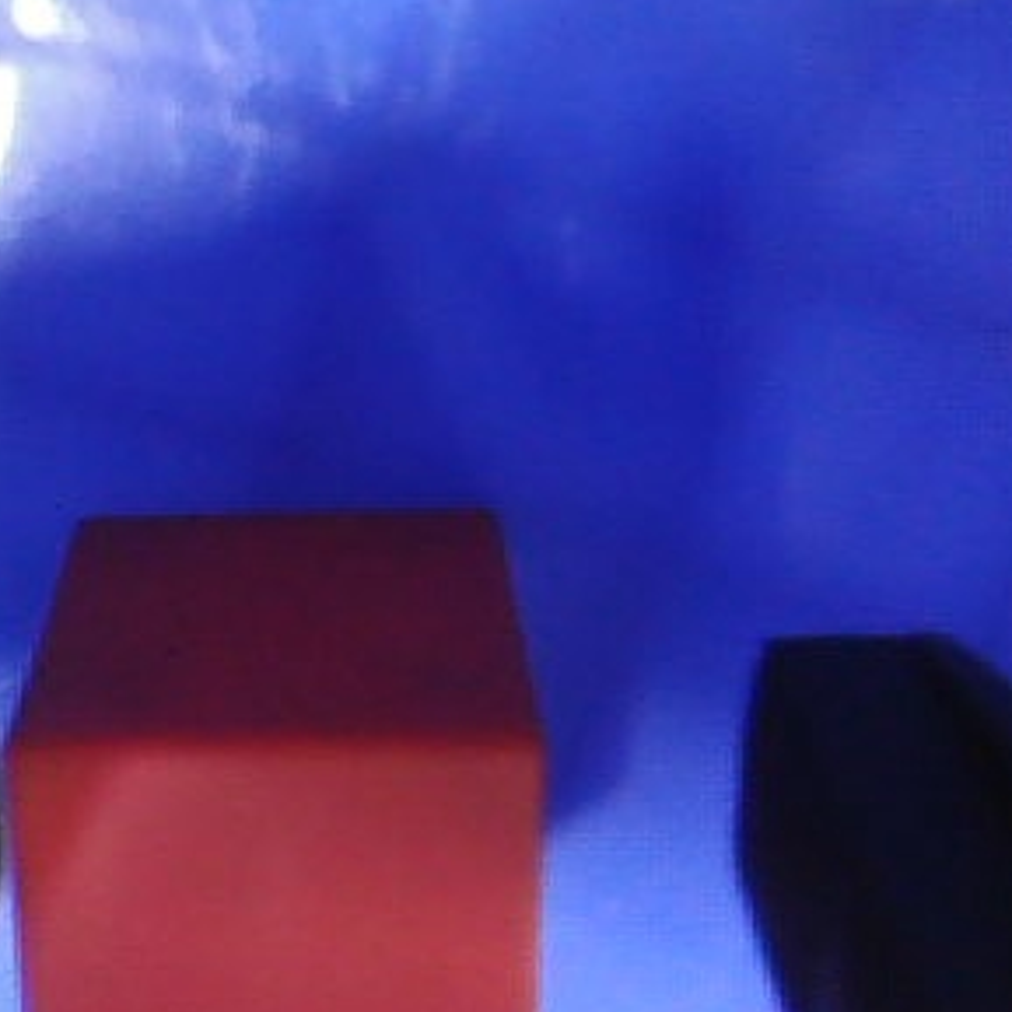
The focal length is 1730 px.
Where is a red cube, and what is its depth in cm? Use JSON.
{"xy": [278, 884], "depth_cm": 11.7}
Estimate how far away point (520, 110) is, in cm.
14.4
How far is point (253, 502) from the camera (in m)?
0.157
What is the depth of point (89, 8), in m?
0.138
